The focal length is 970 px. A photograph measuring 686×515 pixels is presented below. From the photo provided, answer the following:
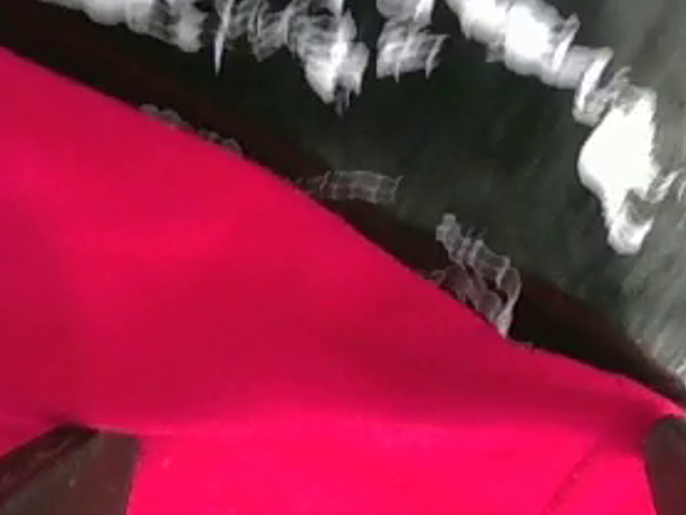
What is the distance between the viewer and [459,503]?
0.505 ft

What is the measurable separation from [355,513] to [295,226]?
0.053 meters

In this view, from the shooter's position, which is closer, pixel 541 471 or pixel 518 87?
pixel 518 87

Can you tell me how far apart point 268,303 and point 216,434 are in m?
0.022

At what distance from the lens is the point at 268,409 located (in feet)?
0.454

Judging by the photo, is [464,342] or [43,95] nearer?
[43,95]

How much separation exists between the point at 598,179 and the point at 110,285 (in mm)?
67

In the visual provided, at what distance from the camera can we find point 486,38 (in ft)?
0.394

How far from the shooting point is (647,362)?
0.152 metres

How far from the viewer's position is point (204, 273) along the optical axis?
0.129m

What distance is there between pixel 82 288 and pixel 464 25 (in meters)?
0.059

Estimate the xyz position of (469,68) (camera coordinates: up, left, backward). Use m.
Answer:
(0.024, -0.016, -0.122)

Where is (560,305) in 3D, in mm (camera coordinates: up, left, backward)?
(-7, -33, -145)

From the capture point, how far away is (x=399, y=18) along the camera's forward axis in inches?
4.65

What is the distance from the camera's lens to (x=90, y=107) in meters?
0.116

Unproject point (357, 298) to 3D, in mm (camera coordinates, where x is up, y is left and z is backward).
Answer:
(-6, -2, -136)

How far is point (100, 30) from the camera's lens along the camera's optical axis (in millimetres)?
117

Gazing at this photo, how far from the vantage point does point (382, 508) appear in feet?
0.505

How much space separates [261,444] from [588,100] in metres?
0.068

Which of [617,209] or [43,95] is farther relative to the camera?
[617,209]

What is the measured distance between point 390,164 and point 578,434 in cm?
5.4
